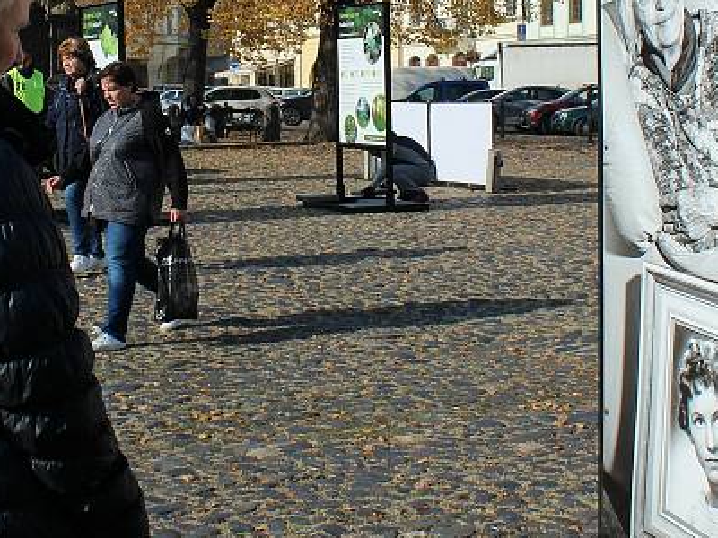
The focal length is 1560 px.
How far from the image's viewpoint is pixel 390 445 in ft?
23.4

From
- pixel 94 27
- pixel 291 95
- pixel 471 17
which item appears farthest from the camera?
pixel 291 95

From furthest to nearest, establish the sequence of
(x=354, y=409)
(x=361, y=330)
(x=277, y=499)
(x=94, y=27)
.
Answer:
(x=94, y=27) → (x=361, y=330) → (x=354, y=409) → (x=277, y=499)

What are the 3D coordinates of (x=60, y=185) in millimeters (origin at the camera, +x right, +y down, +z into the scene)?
(-2428, -679, 12661)

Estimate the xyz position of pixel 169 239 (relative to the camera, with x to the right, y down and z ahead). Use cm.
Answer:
(-123, -19, 1011)

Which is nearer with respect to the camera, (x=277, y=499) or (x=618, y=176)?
(x=618, y=176)

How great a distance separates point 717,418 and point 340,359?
17.9ft

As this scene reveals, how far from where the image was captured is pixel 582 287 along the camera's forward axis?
12300mm

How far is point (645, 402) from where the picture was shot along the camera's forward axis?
426cm

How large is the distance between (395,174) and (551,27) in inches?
2223

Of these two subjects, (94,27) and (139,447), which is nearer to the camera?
(139,447)

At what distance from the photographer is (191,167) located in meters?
28.7

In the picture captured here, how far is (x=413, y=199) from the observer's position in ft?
65.5

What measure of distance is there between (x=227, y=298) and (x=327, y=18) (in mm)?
23004

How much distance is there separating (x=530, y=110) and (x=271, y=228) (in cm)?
3195

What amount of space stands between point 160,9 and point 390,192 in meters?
20.3

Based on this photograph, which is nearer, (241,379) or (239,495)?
(239,495)

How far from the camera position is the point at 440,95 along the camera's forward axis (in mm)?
46835

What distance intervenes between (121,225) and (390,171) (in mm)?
9589

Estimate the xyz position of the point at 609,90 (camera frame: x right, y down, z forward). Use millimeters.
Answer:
(701, -500, 4327)

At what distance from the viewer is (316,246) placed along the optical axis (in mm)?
15319

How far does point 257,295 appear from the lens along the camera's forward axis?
12.0 m

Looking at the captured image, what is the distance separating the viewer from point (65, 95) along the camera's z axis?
12672 millimetres
